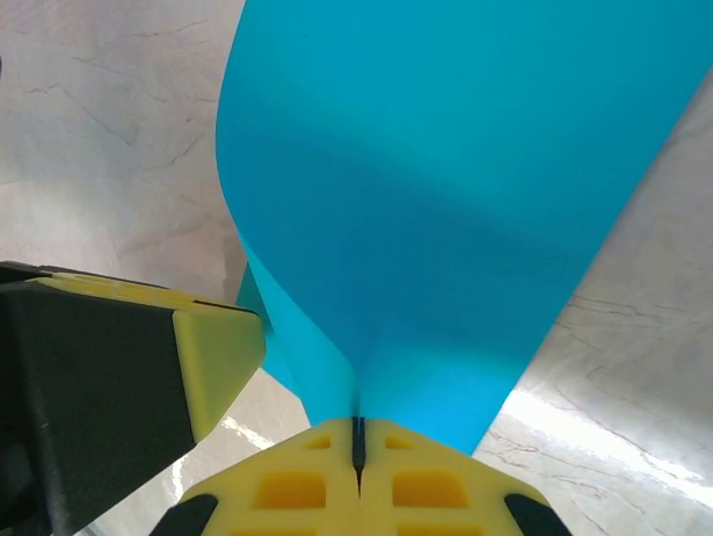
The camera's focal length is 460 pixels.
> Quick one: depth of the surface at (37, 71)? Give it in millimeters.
Roughly 219 mm from the viewpoint.
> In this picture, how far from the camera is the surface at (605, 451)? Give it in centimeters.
That's 11.0 cm.
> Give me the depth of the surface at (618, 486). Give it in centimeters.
Somewhere near 11.0 cm.
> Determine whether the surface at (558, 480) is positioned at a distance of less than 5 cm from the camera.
Nope.
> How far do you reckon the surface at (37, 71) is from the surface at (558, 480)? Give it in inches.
They're about 10.9 in apart.
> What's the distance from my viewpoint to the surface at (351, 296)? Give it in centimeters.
Roughly 13.9 cm from the viewpoint.
